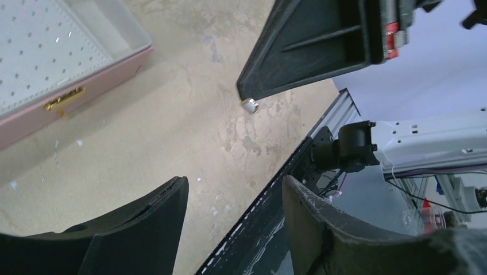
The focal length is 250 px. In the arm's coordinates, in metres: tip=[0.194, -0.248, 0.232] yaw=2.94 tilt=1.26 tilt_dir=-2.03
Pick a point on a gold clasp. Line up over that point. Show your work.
Gold clasp: at (56, 104)
Spot straight below the gripper: (132, 204)
Gap right in the image ~ -0.099 m
Gap up in the image ~ 0.080 m
Image right, in the arm's axes = (cos(yaw), sin(yaw)) = (cos(2.94), sin(2.94)) = (-0.980, 0.200)
Image up, in the arm's axes = (-sin(yaw), cos(yaw)) = (-0.200, -0.980)
Move = gap right * image right + gap up * image up = -0.099 * (-0.980, 0.200) + 0.080 * (-0.200, -0.980) = (0.081, -0.098) m
Target = tip + move = (0.194, -0.248) + (0.081, -0.098) = (0.275, -0.346) m
Length of the move = sqrt(0.081**2 + (-0.098)**2) = 0.127 m
Lined up before the move (within 0.02 m)? 0.127 >= 0.02, so no
